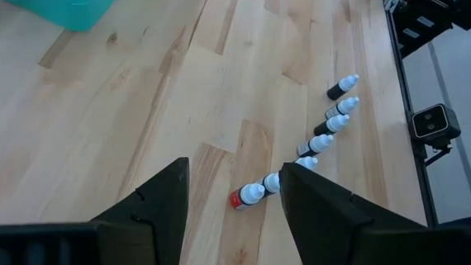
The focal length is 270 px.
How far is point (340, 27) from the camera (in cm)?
47.9
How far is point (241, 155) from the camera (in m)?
0.291
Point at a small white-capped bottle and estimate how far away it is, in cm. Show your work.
Location: (347, 82)
Edges: (329, 97), (357, 75)
Size in the image = √((357 - 329)² + (97 - 75)²) = 36 px
Real size ≈ 4.7 cm
Depth = focal length × real size / size in the image = 270 × 4.7 / 36 = 35.2 cm
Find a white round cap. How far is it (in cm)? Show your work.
Location: (252, 192)
Edges: (246, 203), (256, 183)
Size in the image = √((256 - 246)² + (203 - 183)²) = 22 px
Real size ≈ 2.1 cm
Depth = focal length × real size / size in the image = 270 × 2.1 / 22 = 25.8 cm
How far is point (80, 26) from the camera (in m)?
0.281
